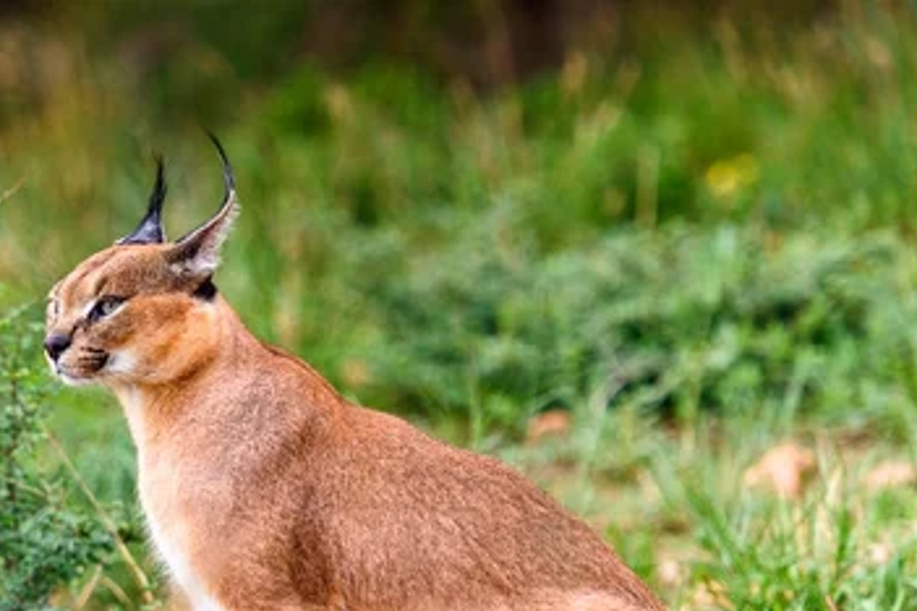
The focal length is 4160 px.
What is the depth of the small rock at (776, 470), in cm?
1404.7
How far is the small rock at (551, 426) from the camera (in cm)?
1558.6
